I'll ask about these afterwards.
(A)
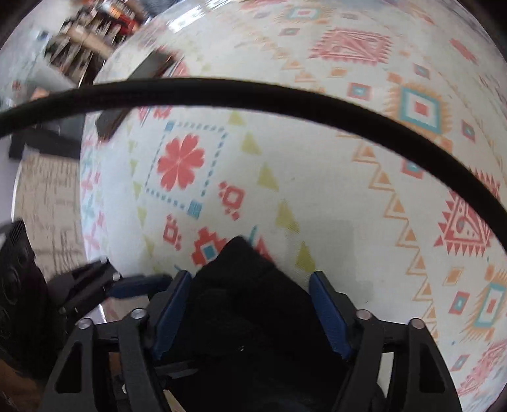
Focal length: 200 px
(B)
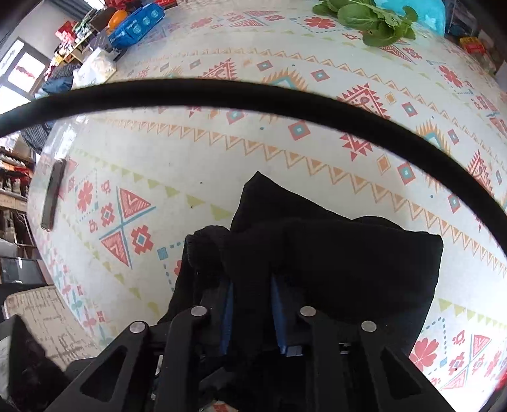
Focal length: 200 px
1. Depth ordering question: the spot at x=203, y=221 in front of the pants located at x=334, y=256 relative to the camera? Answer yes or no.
No
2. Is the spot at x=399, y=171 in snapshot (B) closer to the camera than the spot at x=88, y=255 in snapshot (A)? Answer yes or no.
Yes
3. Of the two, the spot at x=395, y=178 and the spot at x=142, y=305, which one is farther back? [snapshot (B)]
The spot at x=142, y=305
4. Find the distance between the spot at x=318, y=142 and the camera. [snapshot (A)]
0.122 m
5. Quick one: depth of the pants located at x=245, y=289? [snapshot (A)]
0.114 m
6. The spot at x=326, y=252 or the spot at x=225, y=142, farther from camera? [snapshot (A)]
The spot at x=225, y=142
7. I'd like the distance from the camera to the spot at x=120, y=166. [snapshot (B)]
0.240 m
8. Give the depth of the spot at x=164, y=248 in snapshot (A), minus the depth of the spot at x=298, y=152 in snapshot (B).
-0.039 m
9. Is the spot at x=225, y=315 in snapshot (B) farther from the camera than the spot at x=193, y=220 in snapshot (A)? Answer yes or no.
No
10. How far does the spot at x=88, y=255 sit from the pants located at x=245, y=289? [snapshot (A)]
0.227 m
